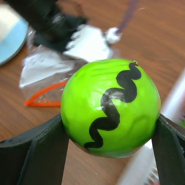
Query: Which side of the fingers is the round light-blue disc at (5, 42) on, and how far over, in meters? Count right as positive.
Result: -0.278
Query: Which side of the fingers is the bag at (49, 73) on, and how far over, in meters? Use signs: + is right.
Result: -0.131
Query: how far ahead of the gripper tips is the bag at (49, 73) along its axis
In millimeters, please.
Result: 157
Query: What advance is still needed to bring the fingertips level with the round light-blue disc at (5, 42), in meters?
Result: 0.272
